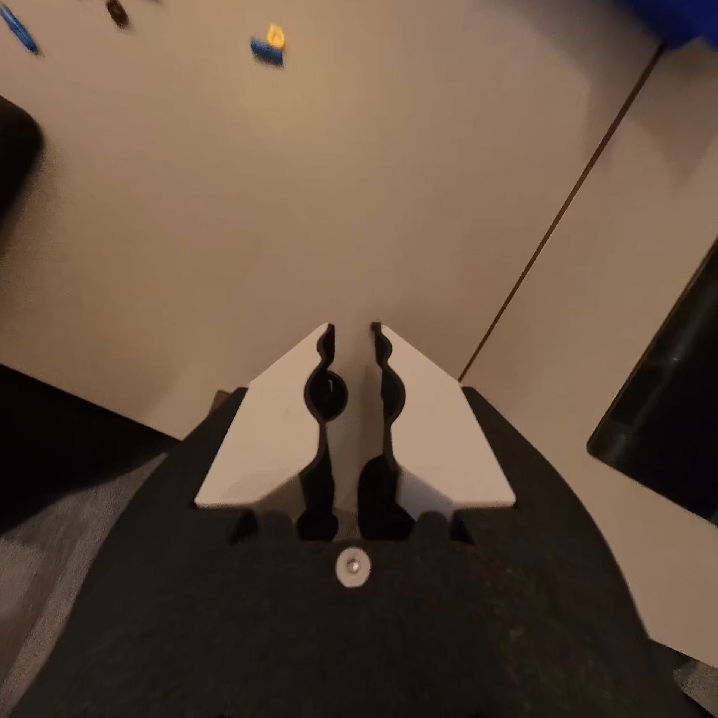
the point at <515, 659> depth estimate: 0.040m
the point at <426, 471> camera depth: 0.069m
camera range to the point at <3, 699>: 0.890m
the point at <328, 298> z-depth: 0.183m
more remote of the point at <76, 254> and the point at <208, 556>: the point at <76, 254>
